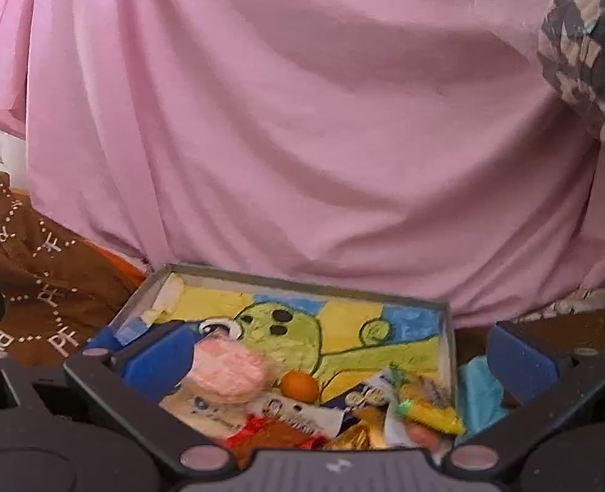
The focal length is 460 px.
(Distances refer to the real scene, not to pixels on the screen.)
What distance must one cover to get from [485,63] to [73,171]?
534mm

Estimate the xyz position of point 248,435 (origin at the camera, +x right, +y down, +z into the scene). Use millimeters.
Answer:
(-42, 144, 327)

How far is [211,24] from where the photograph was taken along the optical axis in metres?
0.498

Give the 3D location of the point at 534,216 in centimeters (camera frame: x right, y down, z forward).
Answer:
(26.3, -3.1, 47.4)

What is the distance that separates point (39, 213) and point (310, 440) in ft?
1.430

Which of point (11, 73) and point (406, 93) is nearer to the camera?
point (406, 93)

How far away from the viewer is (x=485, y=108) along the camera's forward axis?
1.560 feet

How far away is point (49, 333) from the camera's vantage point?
1.318 feet

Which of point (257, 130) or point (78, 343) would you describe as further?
point (257, 130)

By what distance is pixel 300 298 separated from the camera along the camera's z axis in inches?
20.75

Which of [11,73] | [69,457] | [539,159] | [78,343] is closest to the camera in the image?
[69,457]

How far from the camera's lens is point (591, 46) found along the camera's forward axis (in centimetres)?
26.0

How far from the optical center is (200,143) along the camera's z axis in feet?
1.719

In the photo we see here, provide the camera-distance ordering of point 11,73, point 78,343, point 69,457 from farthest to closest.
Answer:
point 11,73
point 78,343
point 69,457

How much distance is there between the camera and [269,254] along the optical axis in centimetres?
53.1

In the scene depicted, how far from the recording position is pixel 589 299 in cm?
41.4

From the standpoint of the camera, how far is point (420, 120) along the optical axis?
49.2 centimetres

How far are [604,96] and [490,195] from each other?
20.4 cm

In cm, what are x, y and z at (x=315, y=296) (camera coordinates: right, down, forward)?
(1.5, 5.7, 52.3)

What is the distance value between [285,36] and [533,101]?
0.294 metres

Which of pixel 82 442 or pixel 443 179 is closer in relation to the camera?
pixel 82 442

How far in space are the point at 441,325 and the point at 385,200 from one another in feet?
0.489

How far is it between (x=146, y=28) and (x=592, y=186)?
23.15 inches
